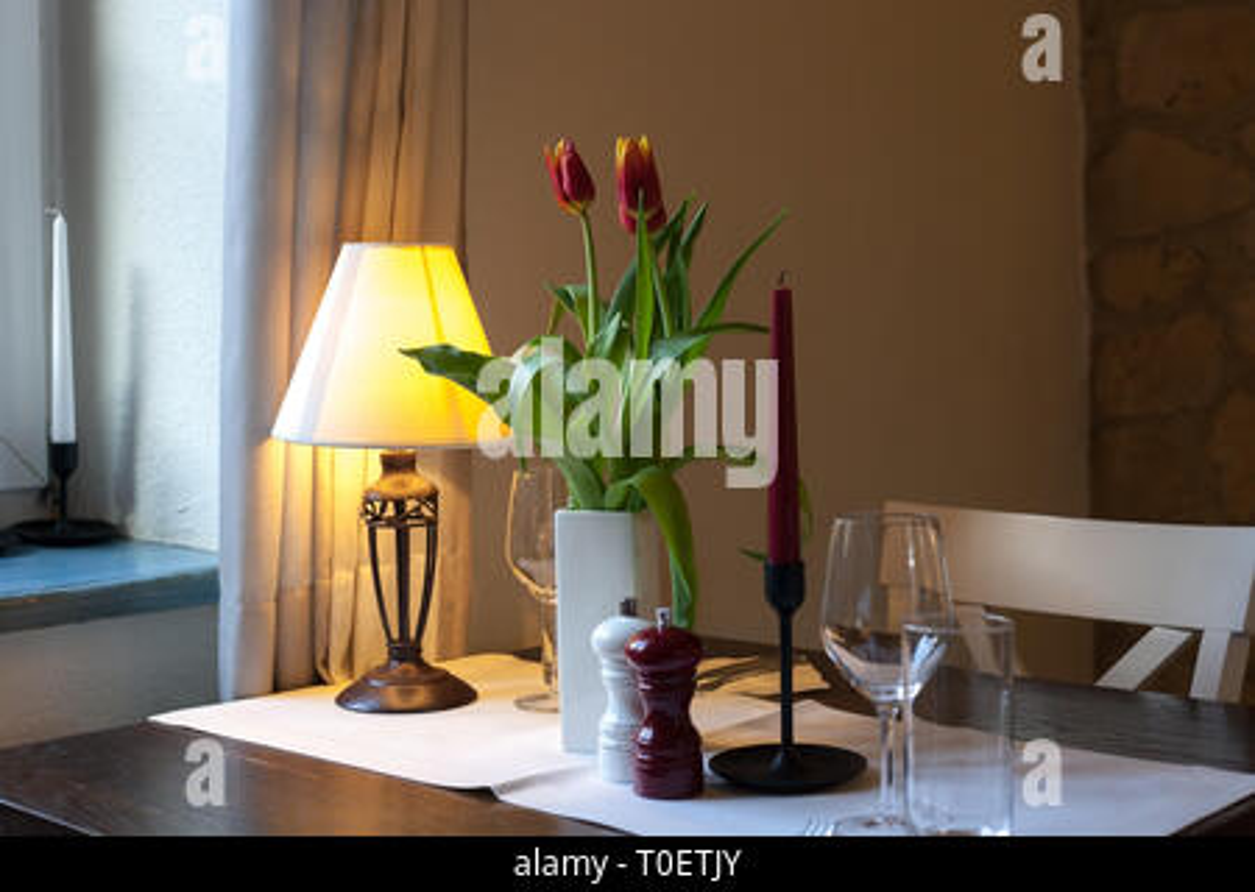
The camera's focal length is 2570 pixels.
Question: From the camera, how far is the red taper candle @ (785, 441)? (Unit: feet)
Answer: 5.7ft

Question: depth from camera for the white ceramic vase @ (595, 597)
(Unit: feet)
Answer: 6.0ft

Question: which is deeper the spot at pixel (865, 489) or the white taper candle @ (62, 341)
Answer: the spot at pixel (865, 489)

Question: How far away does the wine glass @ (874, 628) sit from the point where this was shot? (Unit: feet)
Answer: 5.3ft

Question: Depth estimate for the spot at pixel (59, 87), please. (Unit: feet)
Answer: 8.0ft

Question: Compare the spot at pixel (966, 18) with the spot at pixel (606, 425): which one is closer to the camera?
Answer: the spot at pixel (606, 425)

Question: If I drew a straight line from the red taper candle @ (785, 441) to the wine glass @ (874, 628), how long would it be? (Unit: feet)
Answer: 0.5ft

